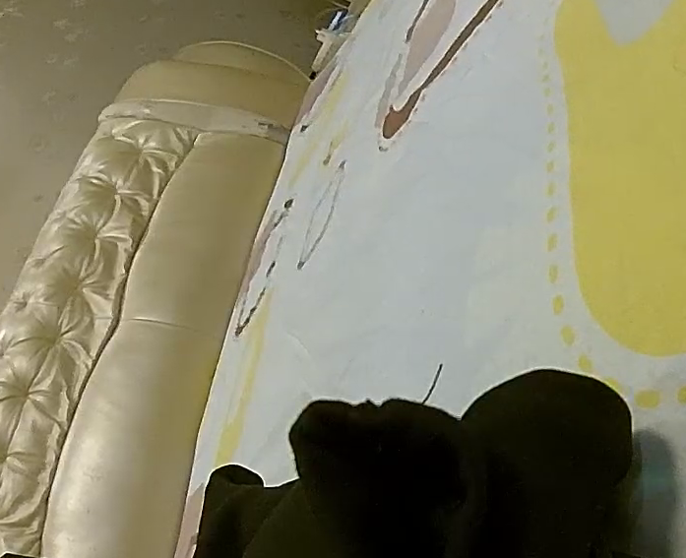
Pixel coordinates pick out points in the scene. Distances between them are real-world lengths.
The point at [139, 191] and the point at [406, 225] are 131.3 cm apart.
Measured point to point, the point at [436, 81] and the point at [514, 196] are 20.6 cm apart.
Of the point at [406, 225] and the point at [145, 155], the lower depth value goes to the point at [406, 225].
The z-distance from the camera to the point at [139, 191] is 148.2 cm.
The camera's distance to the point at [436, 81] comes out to 38.1 cm.
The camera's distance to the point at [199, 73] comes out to 170.1 cm.
